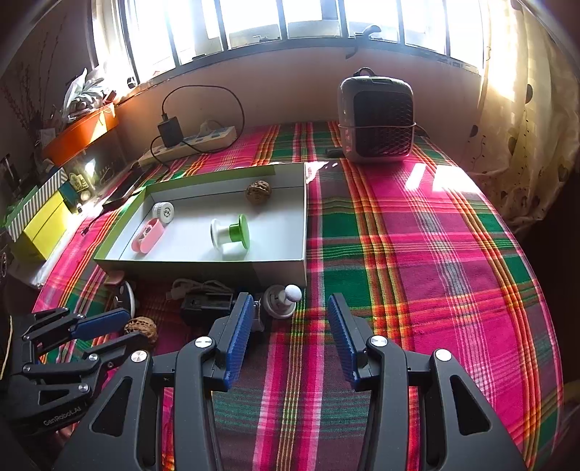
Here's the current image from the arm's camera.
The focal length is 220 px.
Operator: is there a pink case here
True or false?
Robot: true
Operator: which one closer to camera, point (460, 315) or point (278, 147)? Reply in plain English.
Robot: It's point (460, 315).
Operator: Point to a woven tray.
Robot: The camera can't see the woven tray from here.
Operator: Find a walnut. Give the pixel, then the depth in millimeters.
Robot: (258, 192), 244 millimeters
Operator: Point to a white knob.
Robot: (283, 298)
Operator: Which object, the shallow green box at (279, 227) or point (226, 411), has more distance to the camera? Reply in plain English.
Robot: Probably the shallow green box at (279, 227).
